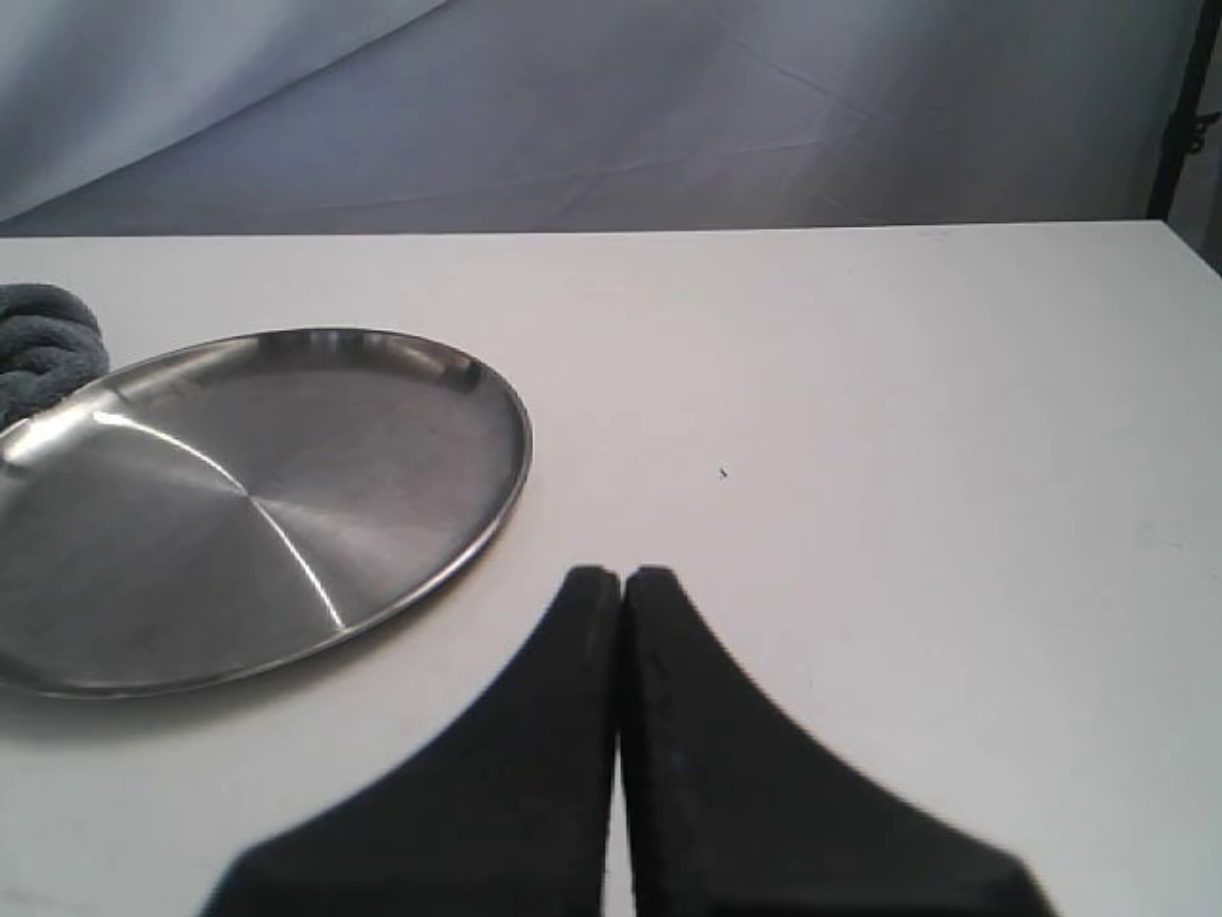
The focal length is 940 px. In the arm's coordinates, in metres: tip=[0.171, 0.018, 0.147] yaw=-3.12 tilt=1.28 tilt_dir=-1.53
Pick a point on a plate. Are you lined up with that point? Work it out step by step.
Plate: pixel (247, 499)
Going straight down, the gripper lands: below the picture
Offset right in the picture ≈ -0.166 m
Offset up in the picture ≈ 0.233 m
Picture right, in the arm's axes = (cos(yaw), sin(yaw)) = (cos(-3.12), sin(-3.12)) = (-1.000, -0.022)
Picture up, in the arm's axes = (-sin(yaw), cos(yaw)) = (0.022, -1.000)
Move = offset right × picture right + offset up × picture up = -0.166 × (-1.000, -0.022) + 0.233 × (0.022, -1.000) = (0.171, -0.229) m
Target = tip + move = (0.171, 0.018) + (0.171, -0.229) = (0.342, -0.211) m
Distance to move = √(0.171² + (-0.229)²) = 0.286 m
Lined up (within 0.02 m)? 0.286 ≥ 0.02, so no
